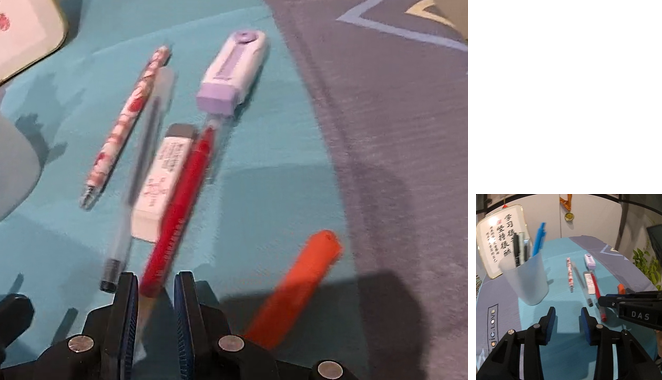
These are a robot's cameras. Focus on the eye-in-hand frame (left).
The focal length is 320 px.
Measured from the camera, the farther of the orange marker @ column 297, row 286 and the purple correction tape @ column 232, row 73 is the purple correction tape.
Along the camera's viewing axis, the surface at column 425, row 85 is 170 mm out.
How much farther the surface at column 97, row 104 is than the red pen @ column 179, row 201 from the camera: 59 mm.
Measured from the camera, the white eraser @ column 163, row 181 is 153 mm away.
Looking at the floral pen @ column 126, row 123 and the surface at column 110, row 308, what sits nearer the lens is the surface at column 110, row 308.
From the camera's viewpoint, the closer of the surface at column 373, row 283 and the surface at column 128, row 134 is the surface at column 373, row 283.
